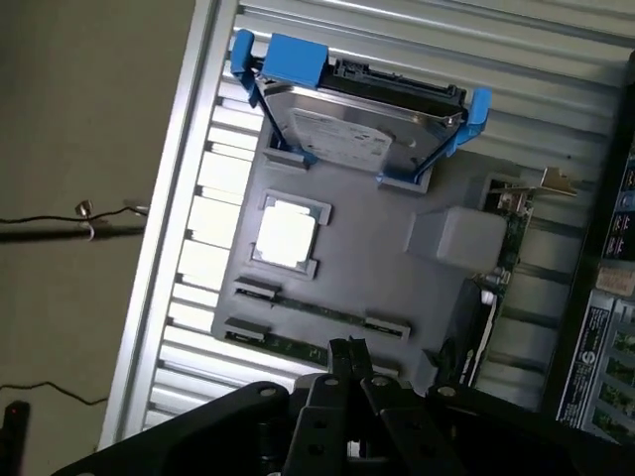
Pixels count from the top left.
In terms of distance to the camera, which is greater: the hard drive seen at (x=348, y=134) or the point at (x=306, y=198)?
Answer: The point at (x=306, y=198)
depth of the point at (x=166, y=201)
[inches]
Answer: 13.5in
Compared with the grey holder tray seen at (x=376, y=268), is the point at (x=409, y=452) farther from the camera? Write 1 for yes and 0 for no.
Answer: 0
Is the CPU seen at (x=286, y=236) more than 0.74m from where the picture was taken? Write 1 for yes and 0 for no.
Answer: 0
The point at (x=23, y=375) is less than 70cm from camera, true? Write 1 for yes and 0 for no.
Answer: 0
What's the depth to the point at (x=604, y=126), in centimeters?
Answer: 31.6cm
